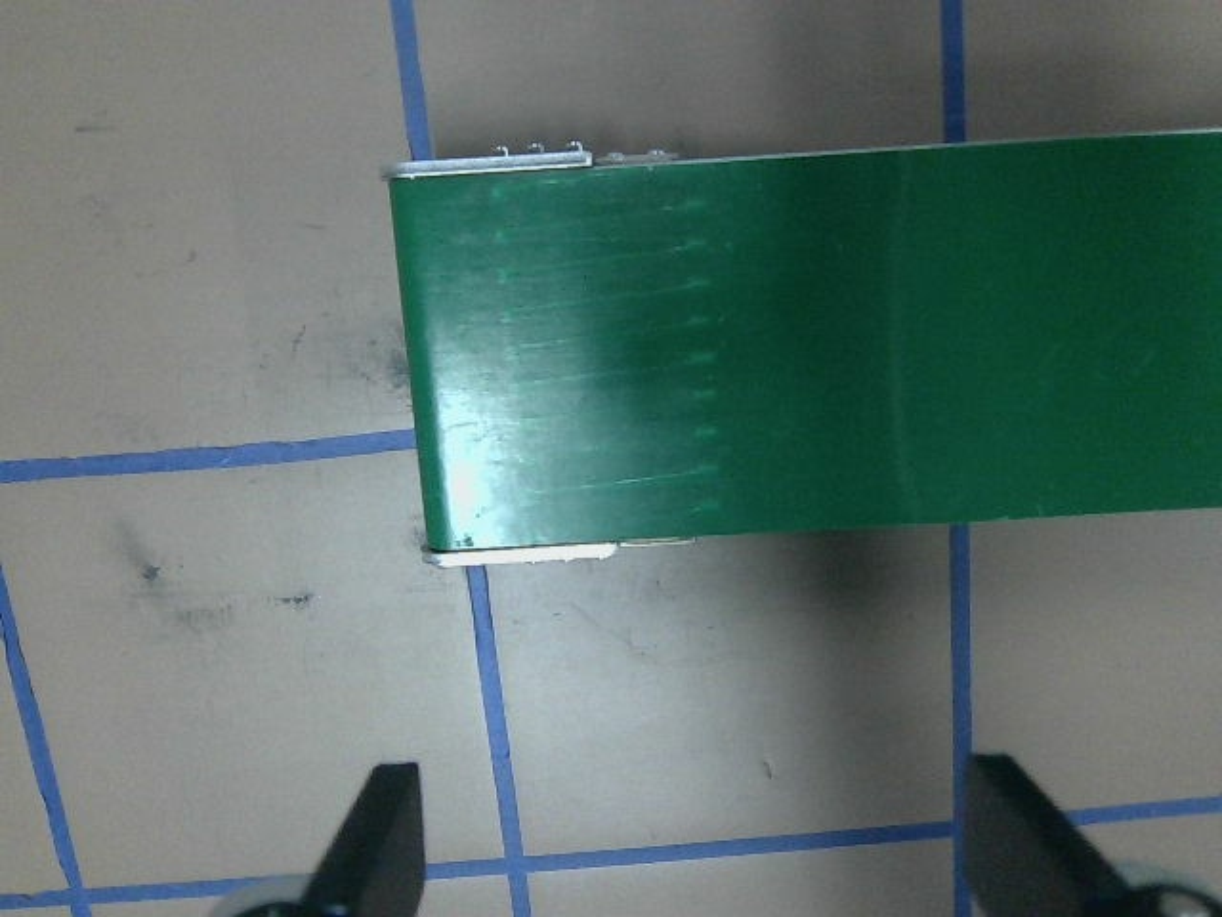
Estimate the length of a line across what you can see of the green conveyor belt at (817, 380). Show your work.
Real size ≈ 14.8 cm
Edge pixels: (805, 155), (826, 528)
Size in pixels = √((826 − 805)² + (528 − 155)²) = 374 px
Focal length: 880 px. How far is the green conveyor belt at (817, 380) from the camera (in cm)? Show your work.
Depth = focal length × real size ÷ size in pixels = 880 × 14.8 ÷ 374 = 34.8 cm
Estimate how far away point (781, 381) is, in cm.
35.5
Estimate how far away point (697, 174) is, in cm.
34.1
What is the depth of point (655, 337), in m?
0.352
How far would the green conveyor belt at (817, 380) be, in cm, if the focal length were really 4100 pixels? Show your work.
Depth = focal length × real size ÷ size in pixels = 4100 × 14.8 ÷ 374 = 162.2 cm
